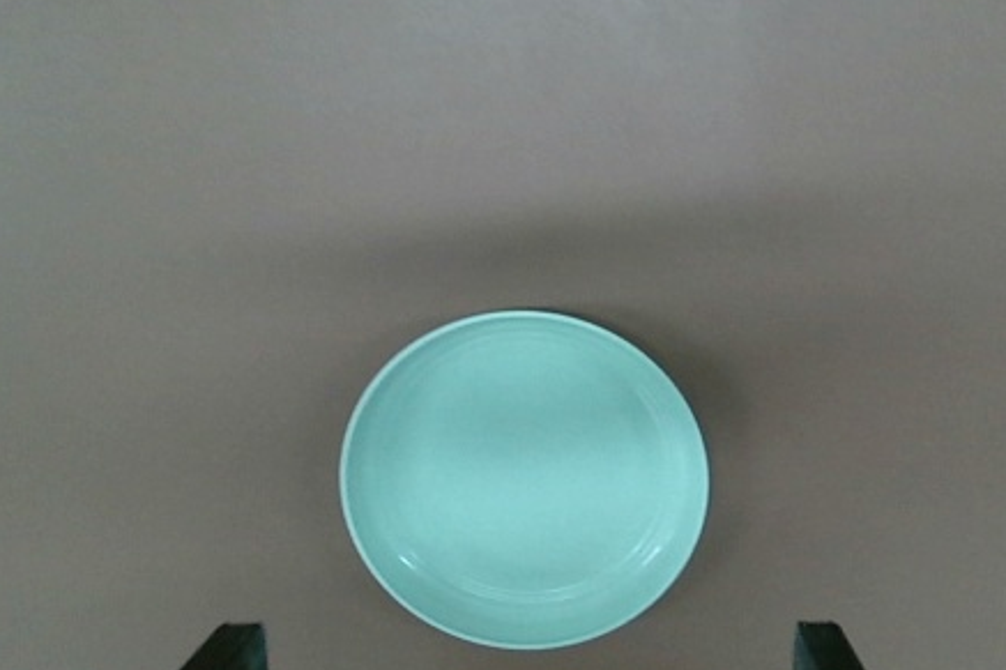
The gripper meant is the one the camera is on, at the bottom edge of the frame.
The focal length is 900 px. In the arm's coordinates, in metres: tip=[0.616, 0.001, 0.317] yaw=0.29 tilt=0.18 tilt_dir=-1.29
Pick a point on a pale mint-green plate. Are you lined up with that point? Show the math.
Pale mint-green plate: at (528, 477)
Where the gripper would land: (569, 262)
Offset right in the picture ≈ -0.027 m
Offset up in the picture ≈ -0.121 m
Picture right, in the arm's axes = (cos(yaw), sin(yaw)) = (cos(0.29), sin(0.29)) = (0.958, 0.286)
Picture up, in the arm's axes = (-sin(yaw), cos(yaw)) = (-0.286, 0.958)
Move = offset right × picture right + offset up × picture up = -0.027 × (0.958, 0.286) + (-0.121) × (-0.286, 0.958) = (0.009, -0.124) m
New position = tip + move = (0.616, 0.001) + (0.009, -0.124) = (0.625, -0.123) m
Distance to move = √(0.009² + (-0.124)²) = 0.124 m
Lined up (within 0.02 m)? 0.124 ≥ 0.02, so no
